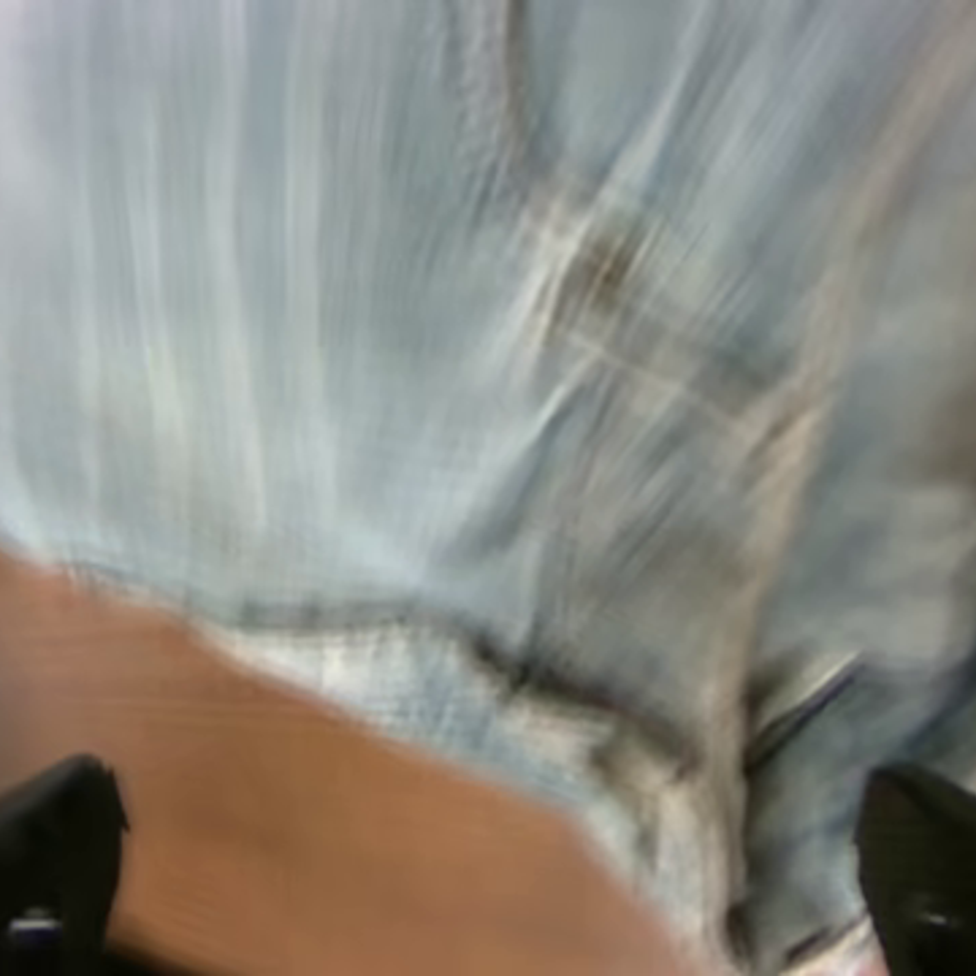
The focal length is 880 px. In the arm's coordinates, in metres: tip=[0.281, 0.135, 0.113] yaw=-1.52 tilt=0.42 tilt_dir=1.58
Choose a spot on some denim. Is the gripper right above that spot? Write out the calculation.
Denim: at (643, 367)
Spot straight below the gripper: (719, 439)
Gap right in the picture ≈ -0.019 m
Gap up in the picture ≈ 0.015 m
Picture right, in the arm's axes = (cos(yaw), sin(yaw)) = (cos(-1.52), sin(-1.52)) = (0.051, -0.999)
Picture up, in the arm's axes = (-sin(yaw), cos(yaw)) = (0.999, 0.051)
Move = gap right × picture right + gap up × picture up = -0.019 × (0.051, -0.999) + 0.015 × (0.999, 0.051) = (0.014, 0.020) m
Goal = tip + move = (0.281, 0.135) + (0.014, 0.020) = (0.295, 0.155) m
Distance to move = √(0.014² + 0.020²) = 0.024 m
Lined up (within 0.02 m)? 0.024 ≥ 0.02, so no
